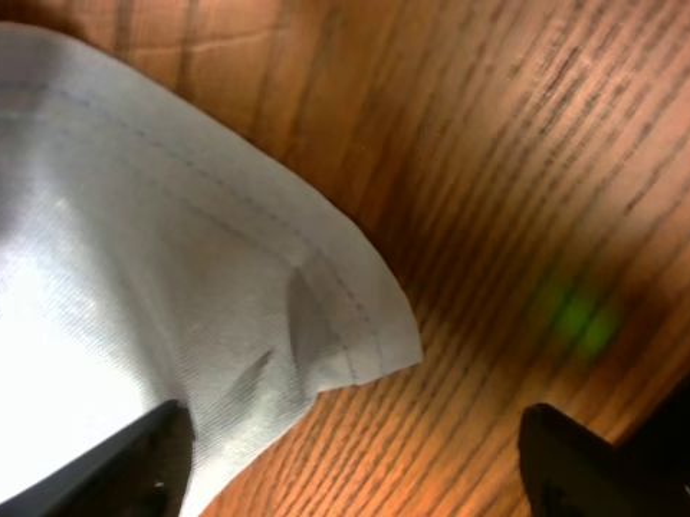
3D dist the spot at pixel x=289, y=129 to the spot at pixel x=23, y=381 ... 9 centimeters
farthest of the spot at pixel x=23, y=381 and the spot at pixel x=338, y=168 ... the spot at pixel x=23, y=381
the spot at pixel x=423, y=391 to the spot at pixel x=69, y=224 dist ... 9 centimeters
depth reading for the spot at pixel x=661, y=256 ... 10 centimeters
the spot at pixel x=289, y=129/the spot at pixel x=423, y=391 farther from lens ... the spot at pixel x=423, y=391
